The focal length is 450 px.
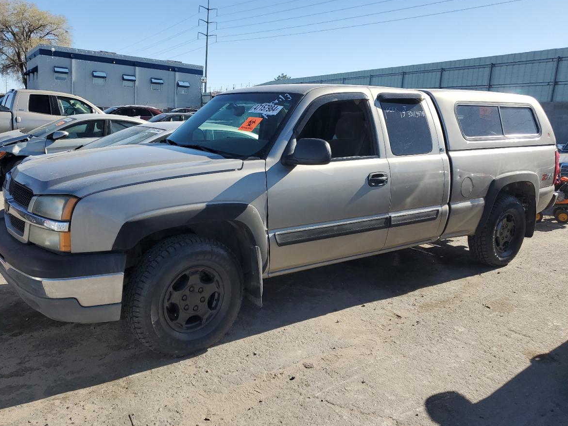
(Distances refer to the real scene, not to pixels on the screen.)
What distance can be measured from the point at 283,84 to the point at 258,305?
80.0 inches

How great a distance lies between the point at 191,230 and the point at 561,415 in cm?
264

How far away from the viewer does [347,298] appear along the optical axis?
14.3 feet

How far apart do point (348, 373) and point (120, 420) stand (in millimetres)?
1470

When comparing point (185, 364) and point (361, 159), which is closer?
point (185, 364)

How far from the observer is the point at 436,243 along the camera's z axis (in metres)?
6.31

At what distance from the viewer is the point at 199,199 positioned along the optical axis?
3009 millimetres

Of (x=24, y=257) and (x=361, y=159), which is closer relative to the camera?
(x=24, y=257)

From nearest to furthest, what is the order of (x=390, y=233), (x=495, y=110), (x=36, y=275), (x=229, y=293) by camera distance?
(x=36, y=275), (x=229, y=293), (x=390, y=233), (x=495, y=110)

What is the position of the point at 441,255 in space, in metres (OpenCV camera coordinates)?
(2.00, 0.54, 5.81)

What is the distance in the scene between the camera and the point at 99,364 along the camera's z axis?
3.08 metres

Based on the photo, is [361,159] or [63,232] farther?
[361,159]

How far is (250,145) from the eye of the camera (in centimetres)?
357

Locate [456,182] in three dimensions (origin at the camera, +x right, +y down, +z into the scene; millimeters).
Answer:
(1715, -299, 4524)

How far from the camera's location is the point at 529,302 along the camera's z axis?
4400mm

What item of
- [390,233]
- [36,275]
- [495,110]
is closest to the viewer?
[36,275]

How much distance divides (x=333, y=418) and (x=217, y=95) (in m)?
3.14

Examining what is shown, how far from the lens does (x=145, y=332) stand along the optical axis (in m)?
2.93

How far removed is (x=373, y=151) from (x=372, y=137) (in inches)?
5.3

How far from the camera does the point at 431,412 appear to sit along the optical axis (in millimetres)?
2717

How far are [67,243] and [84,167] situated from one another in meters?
0.64

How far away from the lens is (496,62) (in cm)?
2227

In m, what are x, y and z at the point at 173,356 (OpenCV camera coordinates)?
(-0.77, 1.00, 3.15)
